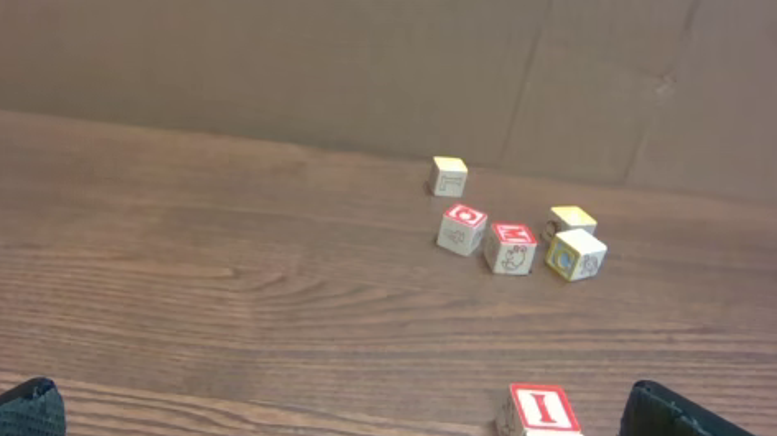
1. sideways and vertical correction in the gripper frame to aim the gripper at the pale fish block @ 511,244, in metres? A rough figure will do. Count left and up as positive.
(-0.14, -0.13)
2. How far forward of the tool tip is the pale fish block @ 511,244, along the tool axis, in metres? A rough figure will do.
0.30
